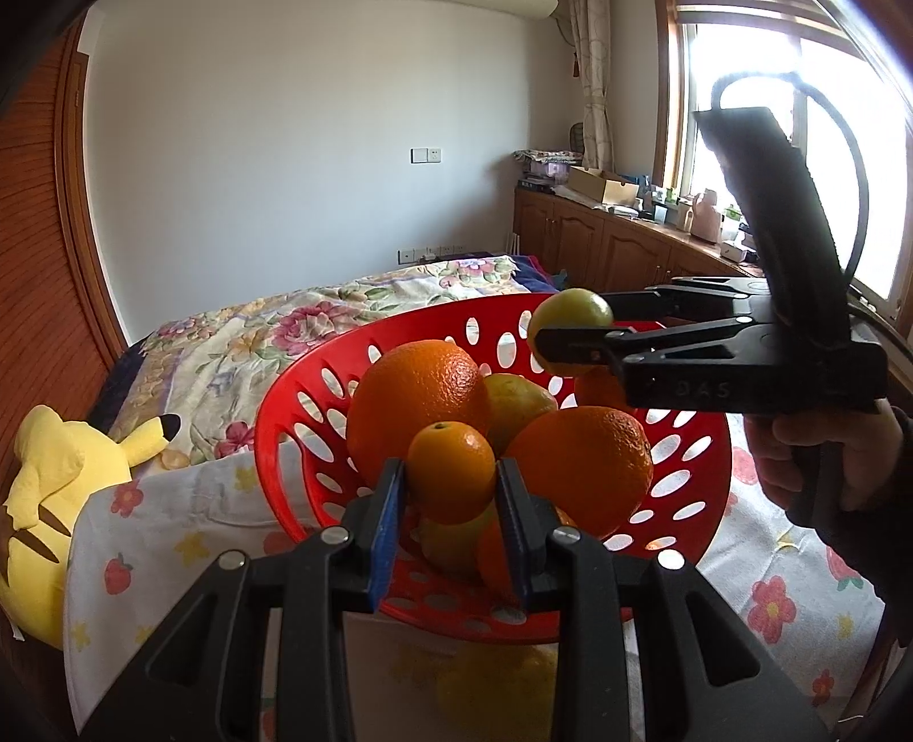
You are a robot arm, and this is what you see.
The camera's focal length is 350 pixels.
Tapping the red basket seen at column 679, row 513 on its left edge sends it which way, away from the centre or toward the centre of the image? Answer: Away from the centre.
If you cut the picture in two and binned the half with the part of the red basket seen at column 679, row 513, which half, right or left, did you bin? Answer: Right.
